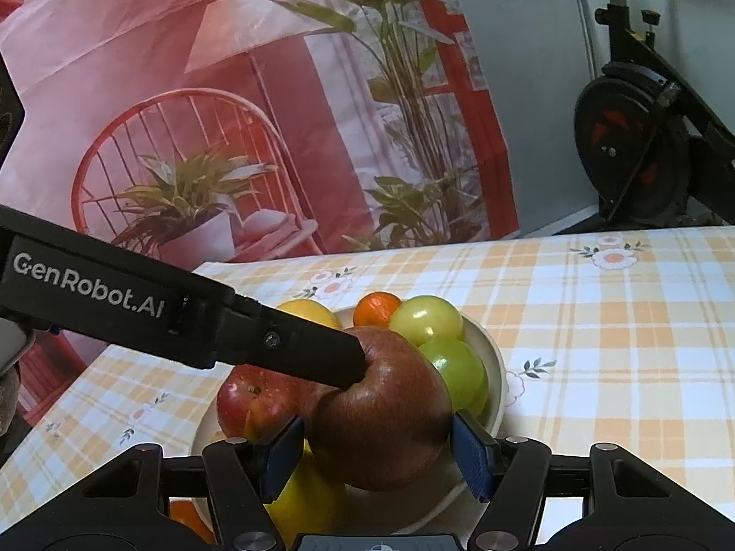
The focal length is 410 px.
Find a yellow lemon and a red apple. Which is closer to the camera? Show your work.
Yellow lemon: at (311, 505), depth ≈ 15.3 cm
Red apple: at (378, 433), depth ≈ 12.3 cm
Depths: 12.3 < 15.3
Closer: red apple
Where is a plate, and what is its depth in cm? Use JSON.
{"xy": [406, 510], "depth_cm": 17.6}
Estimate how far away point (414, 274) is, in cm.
38.2
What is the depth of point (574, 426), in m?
0.189
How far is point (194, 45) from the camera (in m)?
0.534
